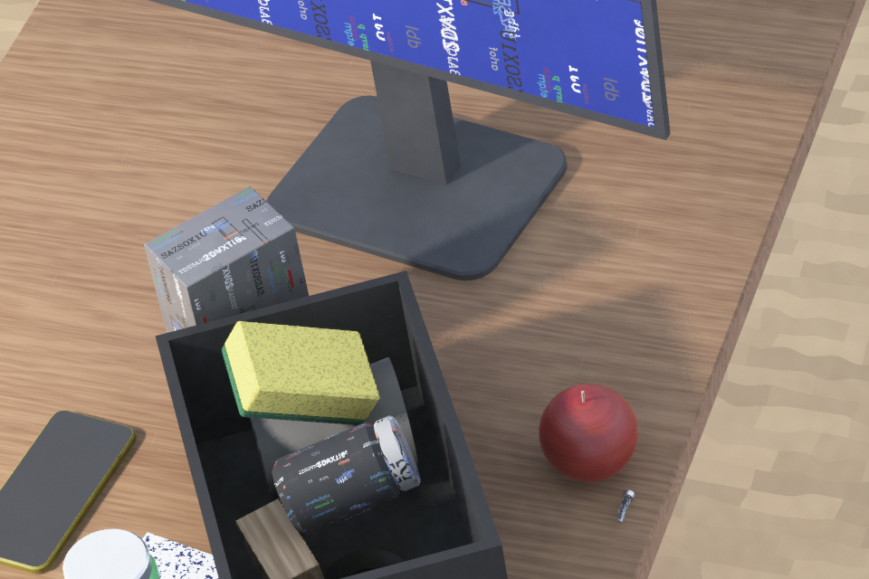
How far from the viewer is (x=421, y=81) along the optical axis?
2.809m

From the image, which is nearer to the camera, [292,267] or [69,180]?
[292,267]

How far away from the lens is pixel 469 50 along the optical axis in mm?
2736

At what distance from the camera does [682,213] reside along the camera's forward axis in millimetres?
2836

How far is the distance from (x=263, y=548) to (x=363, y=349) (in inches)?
6.94

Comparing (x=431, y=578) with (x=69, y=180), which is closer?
(x=431, y=578)

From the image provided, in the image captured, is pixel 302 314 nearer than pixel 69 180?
Yes

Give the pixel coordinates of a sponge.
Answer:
(300,374)

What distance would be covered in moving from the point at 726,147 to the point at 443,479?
1.405 feet

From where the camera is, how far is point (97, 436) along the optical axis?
272.5cm

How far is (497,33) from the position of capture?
106.54 inches

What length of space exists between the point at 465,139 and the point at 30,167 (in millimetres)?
384

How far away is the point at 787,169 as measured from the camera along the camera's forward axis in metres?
2.858

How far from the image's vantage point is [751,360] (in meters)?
3.855

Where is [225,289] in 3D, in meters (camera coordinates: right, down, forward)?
(-0.161, 0.000, 2.641)

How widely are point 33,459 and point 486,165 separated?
0.469 metres

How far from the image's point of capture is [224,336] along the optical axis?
2641mm

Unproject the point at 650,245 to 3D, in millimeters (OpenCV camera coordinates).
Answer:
(177, -36, 2813)

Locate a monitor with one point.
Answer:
(410, 136)
